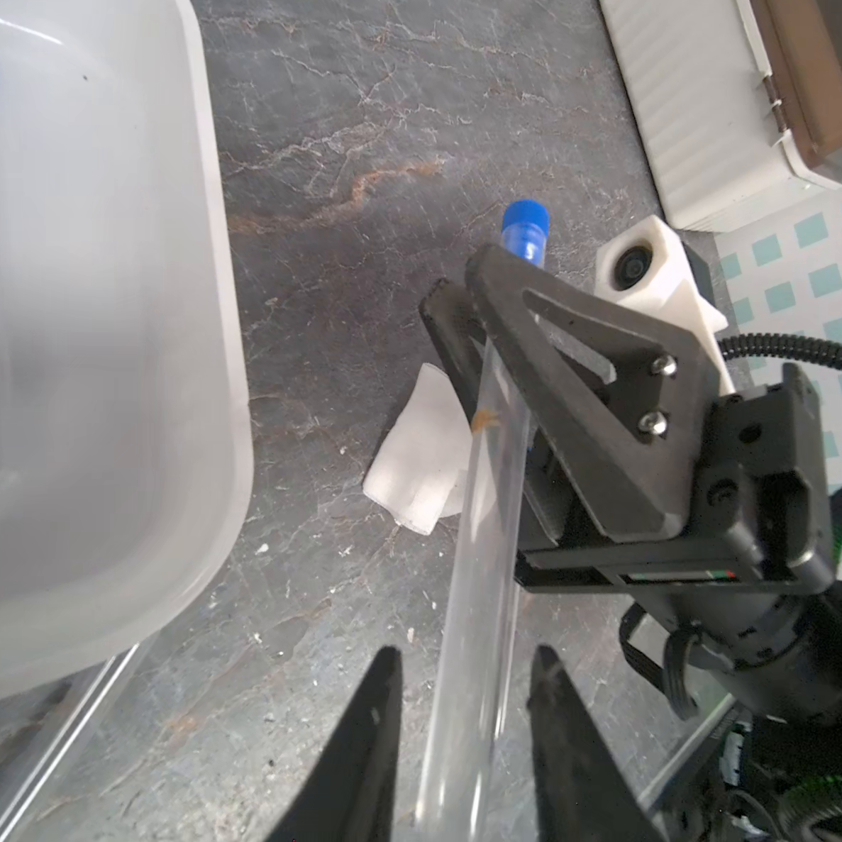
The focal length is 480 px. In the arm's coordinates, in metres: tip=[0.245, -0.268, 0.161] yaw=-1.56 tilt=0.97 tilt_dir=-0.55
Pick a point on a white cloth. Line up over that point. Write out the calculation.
White cloth: at (414, 480)
Spot straight below the gripper: (249, 615)
Gap right in the picture ≈ 0.076 m
Gap up in the picture ≈ 0.060 m
Picture right, in the arm's axes = (cos(yaw), sin(yaw)) = (cos(-1.56), sin(-1.56)) = (0.011, -1.000)
Picture up, in the arm's axes = (-sin(yaw), cos(yaw)) = (1.000, 0.011)
Move = gap right × picture right + gap up × picture up = 0.076 × (0.011, -1.000) + 0.060 × (1.000, 0.011) = (0.061, -0.075) m
Goal = tip + move = (0.245, -0.268) + (0.061, -0.075) = (0.306, -0.343) m
Distance to move = √(0.061² + (-0.075)²) = 0.097 m
Lined up already (within 0.02 m)? 0.097 ≥ 0.02, so no
